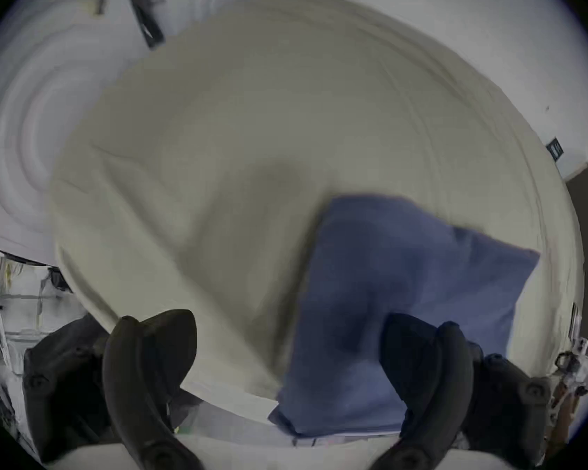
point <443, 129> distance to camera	19.2 centimetres
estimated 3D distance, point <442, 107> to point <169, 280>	42.4 centimetres
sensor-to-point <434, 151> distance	18.1 centimetres
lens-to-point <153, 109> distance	17.8 centimetres
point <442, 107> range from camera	20.4 centimetres
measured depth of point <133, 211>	16.2 centimetres
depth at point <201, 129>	17.6 centimetres
